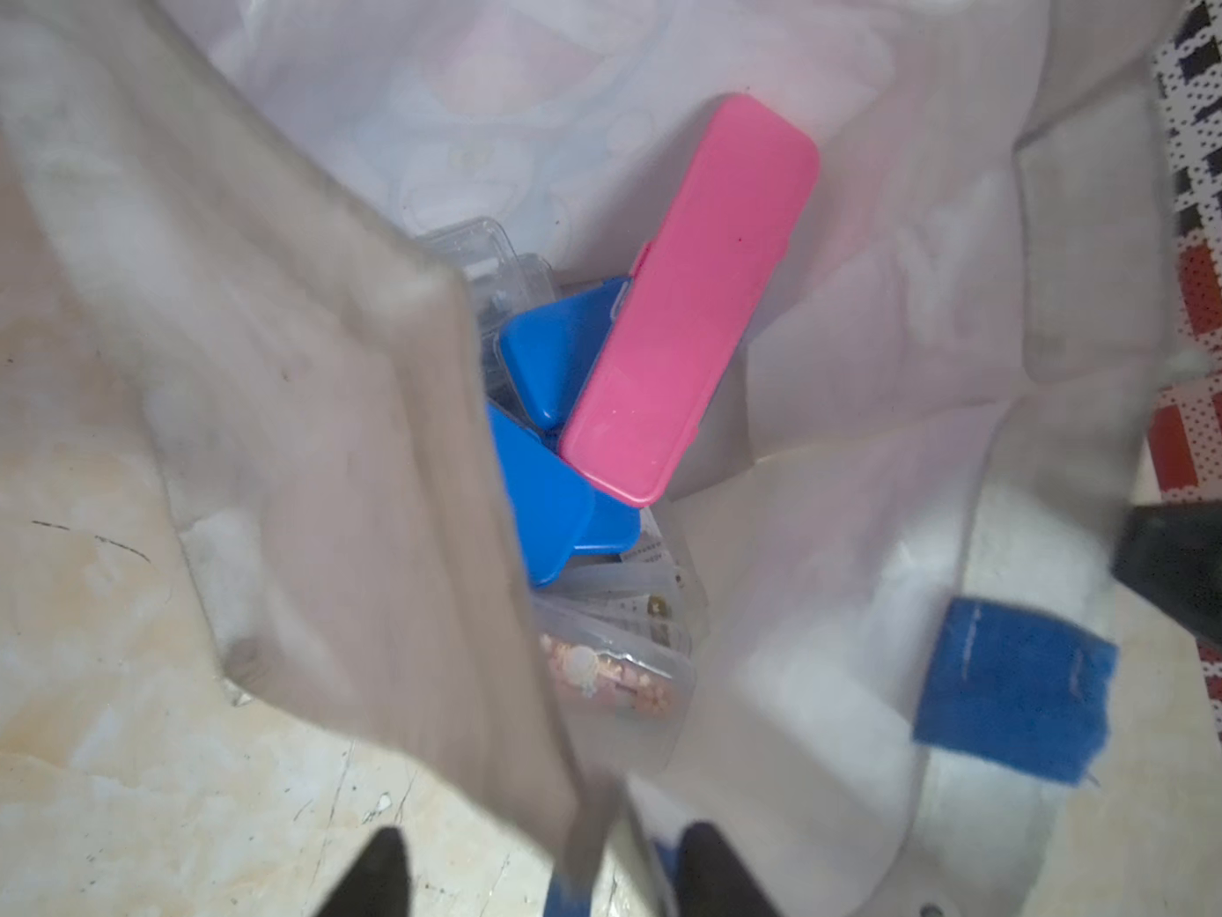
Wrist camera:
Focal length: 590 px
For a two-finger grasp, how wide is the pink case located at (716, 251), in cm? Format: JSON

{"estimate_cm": 5.2}

